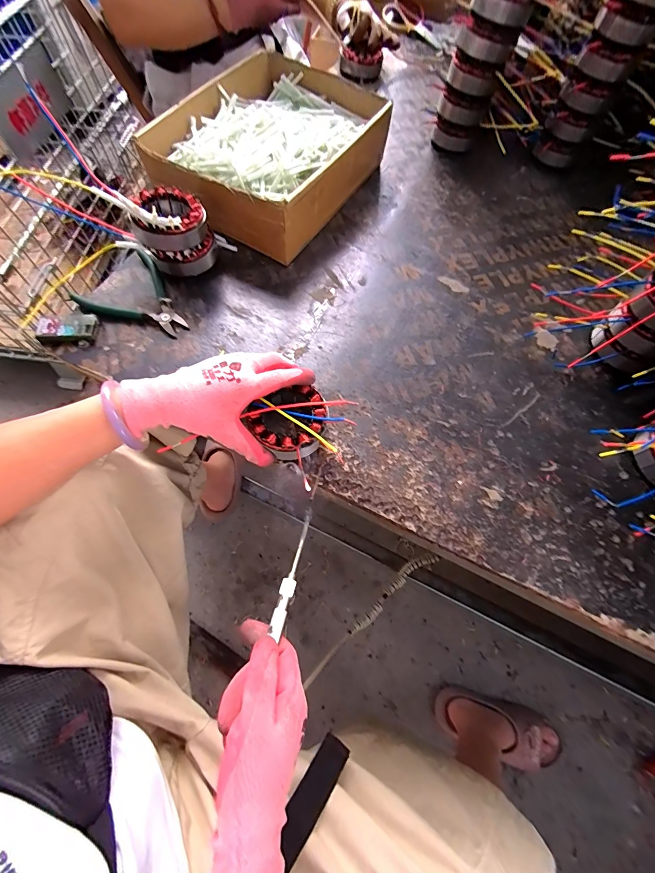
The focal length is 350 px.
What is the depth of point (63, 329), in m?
0.436
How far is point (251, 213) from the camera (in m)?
0.505
